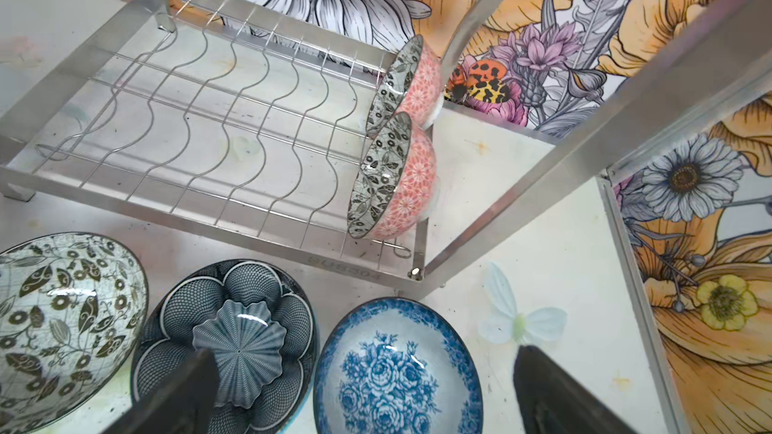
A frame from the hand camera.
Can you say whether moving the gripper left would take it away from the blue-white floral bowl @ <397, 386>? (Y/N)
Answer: Y
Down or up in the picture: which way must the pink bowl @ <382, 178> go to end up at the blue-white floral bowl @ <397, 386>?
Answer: down
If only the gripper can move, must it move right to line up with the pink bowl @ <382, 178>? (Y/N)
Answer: Y
